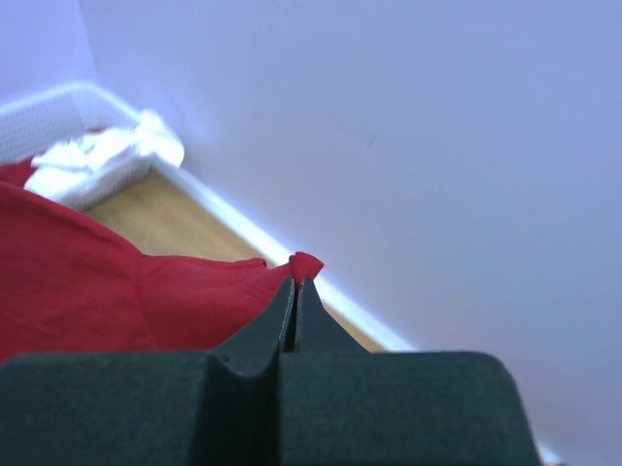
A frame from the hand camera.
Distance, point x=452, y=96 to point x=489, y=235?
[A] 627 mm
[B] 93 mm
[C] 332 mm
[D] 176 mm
[D]
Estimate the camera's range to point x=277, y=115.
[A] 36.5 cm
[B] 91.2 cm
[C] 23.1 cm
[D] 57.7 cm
[D]
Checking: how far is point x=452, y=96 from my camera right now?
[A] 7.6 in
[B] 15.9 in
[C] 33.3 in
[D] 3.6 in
[B]
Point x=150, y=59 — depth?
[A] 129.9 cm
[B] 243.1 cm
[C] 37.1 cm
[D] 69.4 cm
[D]
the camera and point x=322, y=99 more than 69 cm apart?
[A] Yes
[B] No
[B]
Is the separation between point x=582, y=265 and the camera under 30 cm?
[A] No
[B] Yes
[A]
